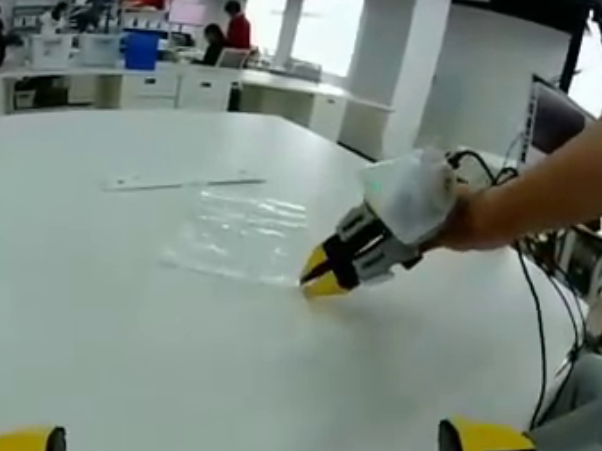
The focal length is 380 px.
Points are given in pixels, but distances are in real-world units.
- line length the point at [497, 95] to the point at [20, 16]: 7.48 metres
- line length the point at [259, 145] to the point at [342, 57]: 5.18 metres
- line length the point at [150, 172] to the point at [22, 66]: 2.12 metres
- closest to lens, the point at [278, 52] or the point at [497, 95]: the point at [497, 95]
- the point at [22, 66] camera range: 1.78 metres
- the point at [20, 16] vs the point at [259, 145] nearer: the point at [259, 145]
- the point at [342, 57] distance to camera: 5.45 metres
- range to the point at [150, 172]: 0.62 metres
